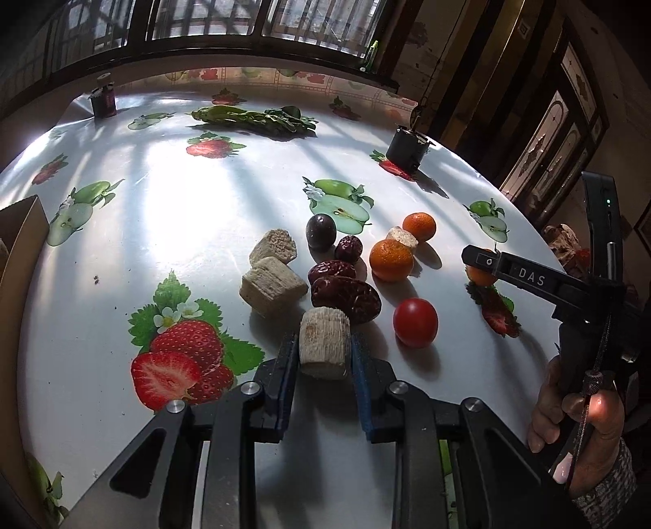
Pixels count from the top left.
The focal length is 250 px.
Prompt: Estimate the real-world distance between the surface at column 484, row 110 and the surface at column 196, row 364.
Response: 145.9 cm.

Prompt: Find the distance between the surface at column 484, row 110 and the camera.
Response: 87.2 cm.

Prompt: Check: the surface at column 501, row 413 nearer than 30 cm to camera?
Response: Yes.

